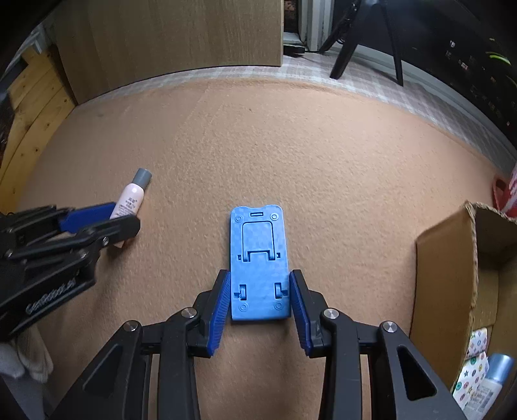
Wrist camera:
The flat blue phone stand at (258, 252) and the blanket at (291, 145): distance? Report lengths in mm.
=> about 101mm
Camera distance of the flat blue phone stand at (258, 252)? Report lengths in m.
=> about 0.123m
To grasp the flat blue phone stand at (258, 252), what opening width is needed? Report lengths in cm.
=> about 3.5cm
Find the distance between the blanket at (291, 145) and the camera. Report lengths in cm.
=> about 16.5cm
